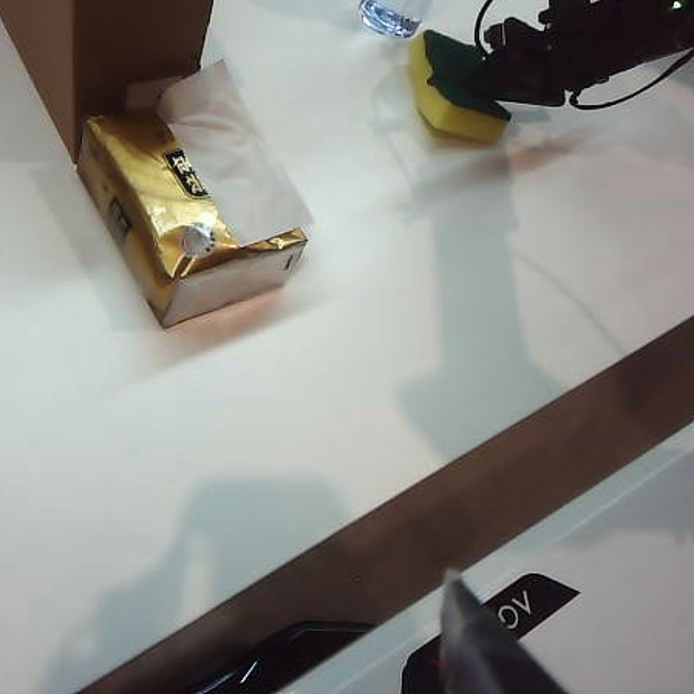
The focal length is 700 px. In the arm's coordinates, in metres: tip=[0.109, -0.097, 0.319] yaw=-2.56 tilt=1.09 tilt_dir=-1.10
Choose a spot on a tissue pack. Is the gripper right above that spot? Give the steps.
Tissue pack: pixel (190, 215)
Spot straight below the gripper: below the picture
Gap right in the picture ≈ 0.008 m
Gap up in the picture ≈ 0.271 m
Picture right, in the arm's axes = (cos(yaw), sin(yaw)) = (cos(-2.56), sin(-2.56)) = (-0.836, -0.549)
Picture up, in the arm's axes = (-sin(yaw), cos(yaw)) = (0.549, -0.836)
Move = gap right × picture right + gap up × picture up = 0.008 × (-0.836, -0.549) + 0.271 × (0.549, -0.836) = (0.142, -0.231) m
Target = tip + move = (0.109, -0.097) + (0.142, -0.231) = (0.251, -0.328) m
Distance to move = √(0.142² + (-0.231)²) = 0.271 m
Lined up (within 0.02 m)? 0.271 ≥ 0.02, so no
